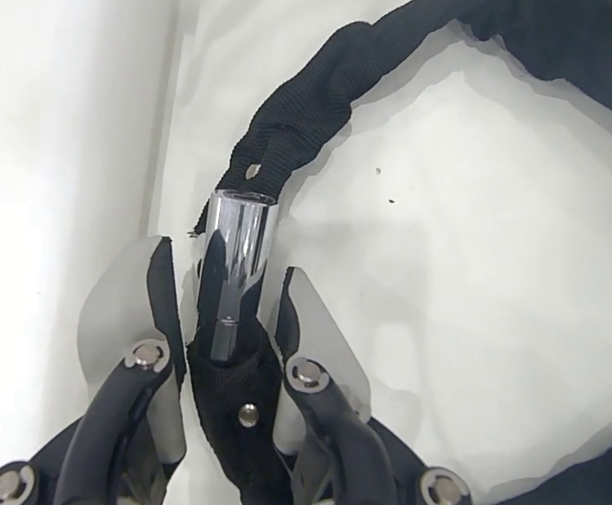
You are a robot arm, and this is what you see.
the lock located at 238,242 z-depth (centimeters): 10.5
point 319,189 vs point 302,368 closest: point 302,368
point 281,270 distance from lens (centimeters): 14.3
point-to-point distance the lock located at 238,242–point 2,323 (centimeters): 8.2
